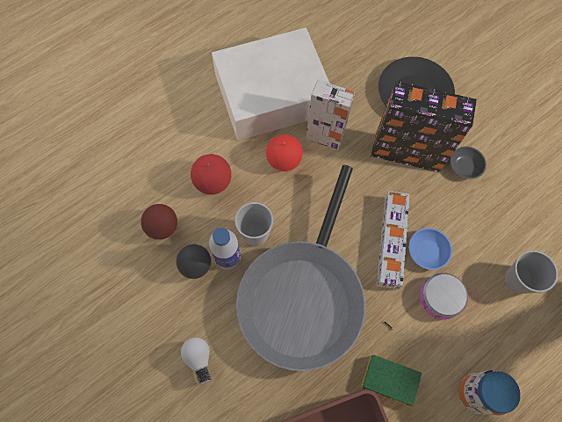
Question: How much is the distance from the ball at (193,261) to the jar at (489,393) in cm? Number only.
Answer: 55.7

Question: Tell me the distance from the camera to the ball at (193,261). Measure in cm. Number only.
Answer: 98.5

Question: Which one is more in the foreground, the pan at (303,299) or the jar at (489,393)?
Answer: jar

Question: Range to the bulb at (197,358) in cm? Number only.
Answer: 94.3

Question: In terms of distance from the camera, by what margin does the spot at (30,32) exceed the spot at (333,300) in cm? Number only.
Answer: 20.9

